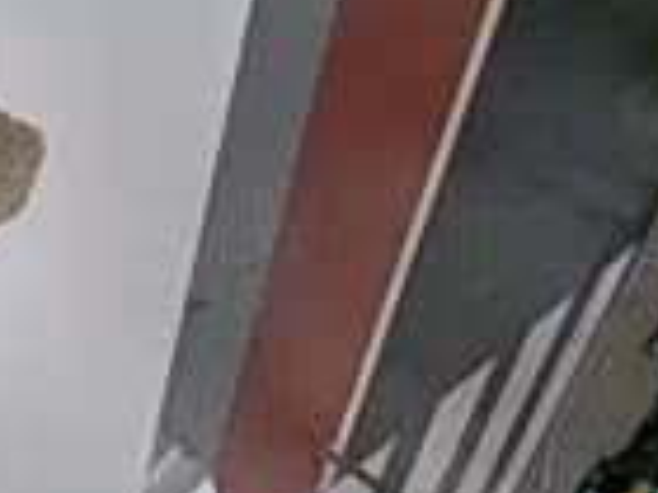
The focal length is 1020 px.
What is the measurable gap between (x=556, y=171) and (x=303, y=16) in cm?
200.4

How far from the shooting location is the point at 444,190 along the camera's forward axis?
3.49 metres

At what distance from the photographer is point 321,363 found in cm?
344.5

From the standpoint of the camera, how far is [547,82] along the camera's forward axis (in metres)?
3.79

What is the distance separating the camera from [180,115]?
0.59 m

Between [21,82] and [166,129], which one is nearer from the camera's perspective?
[21,82]

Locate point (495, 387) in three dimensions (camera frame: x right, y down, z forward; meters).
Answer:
(0.764, 0.686, 5.236)

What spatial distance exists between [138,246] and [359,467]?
11.554ft

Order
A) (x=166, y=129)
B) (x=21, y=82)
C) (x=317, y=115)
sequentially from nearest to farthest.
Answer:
1. (x=21, y=82)
2. (x=166, y=129)
3. (x=317, y=115)

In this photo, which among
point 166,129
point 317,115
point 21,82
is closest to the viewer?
point 21,82

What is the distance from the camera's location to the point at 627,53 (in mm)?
4409

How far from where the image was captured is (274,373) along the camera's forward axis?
10.957ft

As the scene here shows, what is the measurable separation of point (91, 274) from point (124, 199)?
4.9 cm

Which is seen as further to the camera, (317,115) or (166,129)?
(317,115)

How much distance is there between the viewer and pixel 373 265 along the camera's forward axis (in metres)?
3.33

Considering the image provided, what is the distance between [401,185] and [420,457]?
6.257 feet

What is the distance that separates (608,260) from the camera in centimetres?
594.1

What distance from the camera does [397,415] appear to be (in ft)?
13.76

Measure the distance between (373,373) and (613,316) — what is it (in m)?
3.22

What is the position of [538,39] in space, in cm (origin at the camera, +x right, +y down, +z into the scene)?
(63.5, -65.9, 356.5)

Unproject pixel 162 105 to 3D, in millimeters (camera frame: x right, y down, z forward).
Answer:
(-93, -79, 569)

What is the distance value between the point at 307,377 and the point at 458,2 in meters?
1.26
